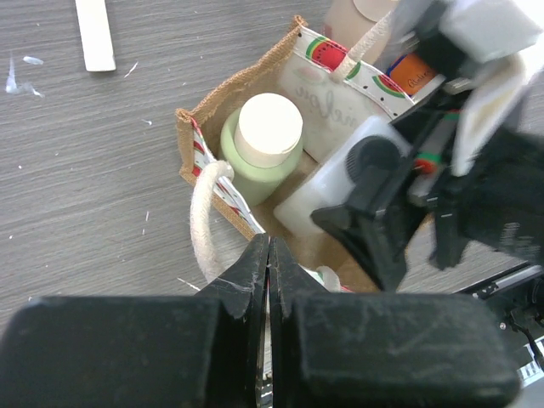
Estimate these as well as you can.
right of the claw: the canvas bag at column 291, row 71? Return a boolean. true
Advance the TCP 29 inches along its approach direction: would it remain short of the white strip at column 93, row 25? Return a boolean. false
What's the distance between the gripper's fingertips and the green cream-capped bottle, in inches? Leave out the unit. 4
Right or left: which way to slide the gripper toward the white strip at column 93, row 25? left
